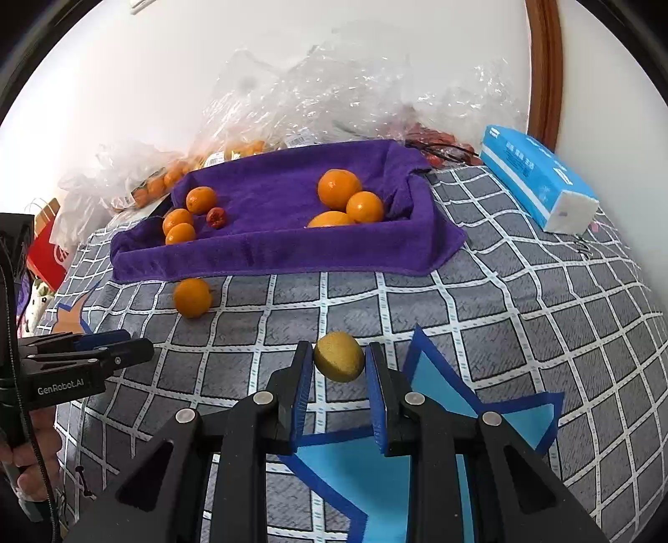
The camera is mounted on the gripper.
Prompt: What's the camera depth reading for the spot at 335,158? Write numbers in words.
Response: Three hundred seventeen millimetres

Prompt: What distance is there between the spot at 274,288 and the spot at 170,316? Write numbers in words.
Response: One hundred one millimetres

Prompt: Measure how far the spot at 172,365 and the spot at 139,346 are from each other. Write numbers in words.
Response: Thirty millimetres

Prompt: Is the spot at 139,346 nearer to the camera than the spot at 514,132, or the other way round?
Response: The spot at 139,346

Prompt: From where the camera stands, is the spot at 170,316 or the spot at 172,365 closer?
Response: The spot at 172,365

Prompt: what is distance of the spot at 287,303 to the camera
Write numbers in words.
Response: One hundred eighty-six millimetres

